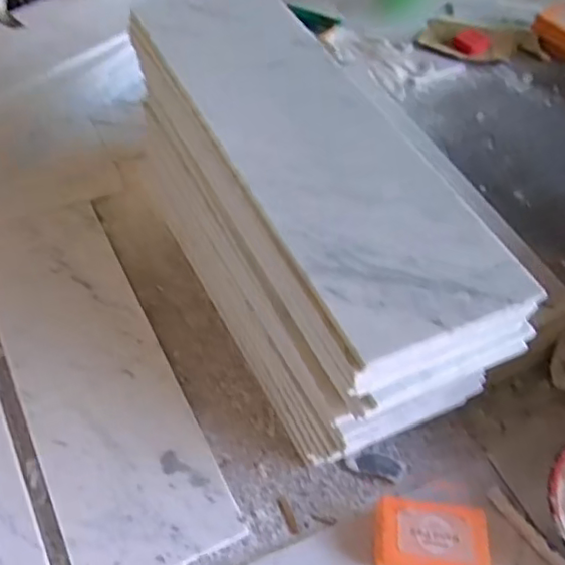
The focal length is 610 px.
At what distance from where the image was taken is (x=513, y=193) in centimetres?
88.6

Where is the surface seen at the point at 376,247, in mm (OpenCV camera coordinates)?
(69, -26, 457)

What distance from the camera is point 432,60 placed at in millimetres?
1040

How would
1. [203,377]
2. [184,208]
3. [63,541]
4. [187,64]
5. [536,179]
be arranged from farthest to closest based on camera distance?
[536,179]
[184,208]
[203,377]
[187,64]
[63,541]

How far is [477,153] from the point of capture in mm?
943

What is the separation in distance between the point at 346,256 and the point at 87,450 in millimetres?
320

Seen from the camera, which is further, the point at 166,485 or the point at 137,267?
the point at 137,267

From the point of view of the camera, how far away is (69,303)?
0.67m

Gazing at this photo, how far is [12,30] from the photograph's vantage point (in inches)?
33.29

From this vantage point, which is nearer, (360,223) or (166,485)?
(360,223)

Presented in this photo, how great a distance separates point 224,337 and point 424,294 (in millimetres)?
297

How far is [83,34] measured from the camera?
876mm

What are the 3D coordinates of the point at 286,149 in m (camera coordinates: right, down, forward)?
(0.003, -0.110, 0.513)

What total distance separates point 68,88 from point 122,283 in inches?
12.99

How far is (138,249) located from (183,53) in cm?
25.5

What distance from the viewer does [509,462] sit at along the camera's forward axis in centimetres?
61.4

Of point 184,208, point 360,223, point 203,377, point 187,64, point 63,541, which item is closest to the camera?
point 360,223

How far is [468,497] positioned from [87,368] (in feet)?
1.30

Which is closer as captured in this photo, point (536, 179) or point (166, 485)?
point (166, 485)

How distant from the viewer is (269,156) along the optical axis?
0.51m

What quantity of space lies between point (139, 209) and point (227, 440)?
33.6 centimetres

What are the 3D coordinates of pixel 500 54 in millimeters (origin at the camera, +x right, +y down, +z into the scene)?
(381, -400, 1121)

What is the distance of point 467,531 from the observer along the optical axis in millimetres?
536
